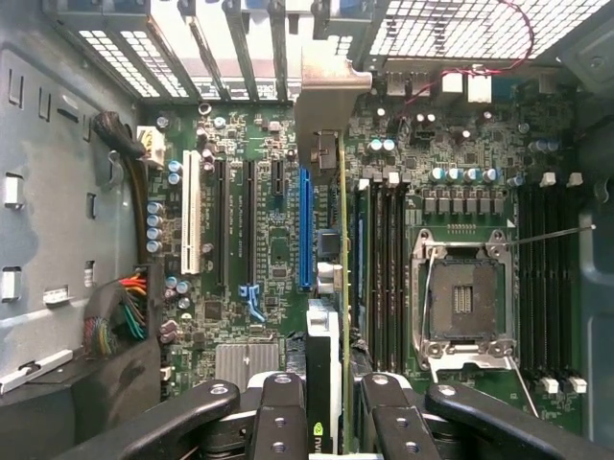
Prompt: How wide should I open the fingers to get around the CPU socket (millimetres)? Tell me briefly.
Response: Around 78 mm, I'd say.

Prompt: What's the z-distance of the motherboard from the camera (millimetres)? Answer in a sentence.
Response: Its depth is about 275 mm.

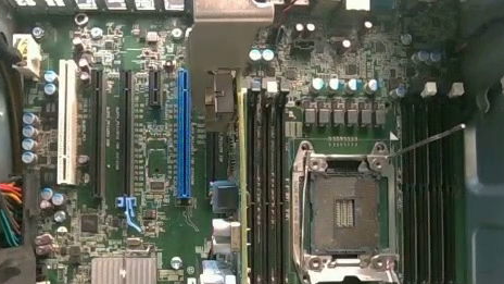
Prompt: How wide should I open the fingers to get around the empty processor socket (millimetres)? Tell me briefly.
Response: Around 49 mm, I'd say.

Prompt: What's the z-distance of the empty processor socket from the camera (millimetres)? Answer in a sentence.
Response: Its depth is about 308 mm.

